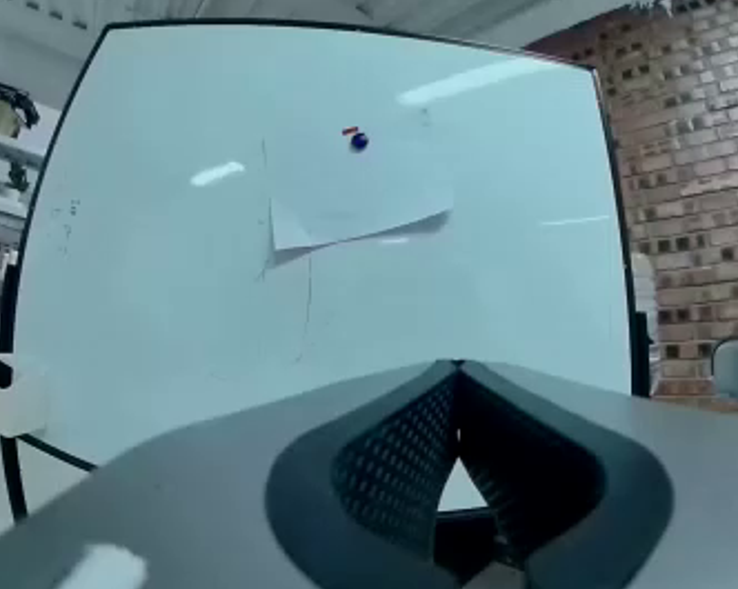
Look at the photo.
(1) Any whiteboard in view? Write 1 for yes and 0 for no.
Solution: 1
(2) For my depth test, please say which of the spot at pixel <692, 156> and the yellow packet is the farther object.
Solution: no yellow packet visible
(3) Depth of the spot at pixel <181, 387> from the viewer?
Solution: 507 mm
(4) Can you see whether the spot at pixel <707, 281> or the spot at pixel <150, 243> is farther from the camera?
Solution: the spot at pixel <707, 281>
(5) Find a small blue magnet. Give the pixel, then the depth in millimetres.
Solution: <358, 143>, 511 mm
